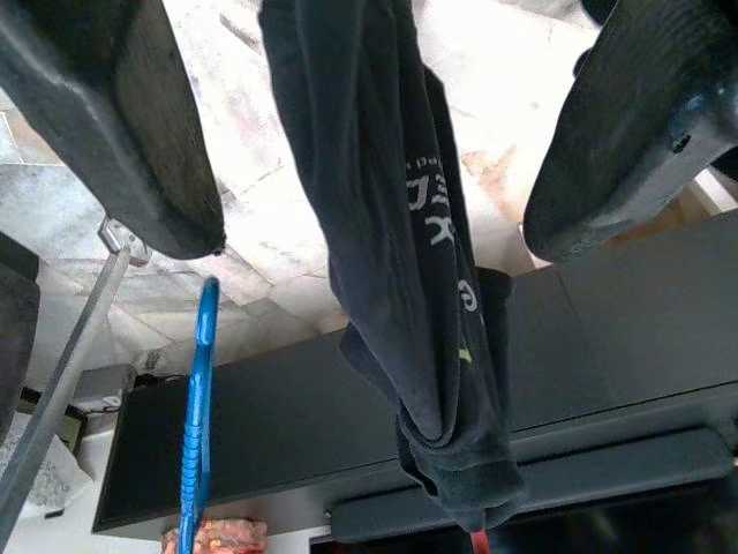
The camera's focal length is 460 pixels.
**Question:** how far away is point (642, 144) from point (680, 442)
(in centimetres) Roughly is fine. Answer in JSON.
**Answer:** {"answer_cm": 97}

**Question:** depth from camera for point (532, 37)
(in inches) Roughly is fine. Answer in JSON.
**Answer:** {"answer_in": 32}

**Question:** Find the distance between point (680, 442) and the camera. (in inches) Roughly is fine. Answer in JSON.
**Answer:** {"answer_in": 33}

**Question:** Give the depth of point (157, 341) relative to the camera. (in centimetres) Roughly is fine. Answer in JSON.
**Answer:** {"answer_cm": 145}

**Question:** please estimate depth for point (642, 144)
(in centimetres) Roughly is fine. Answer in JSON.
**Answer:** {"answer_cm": 6}

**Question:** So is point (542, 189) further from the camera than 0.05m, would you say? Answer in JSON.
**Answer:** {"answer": true}

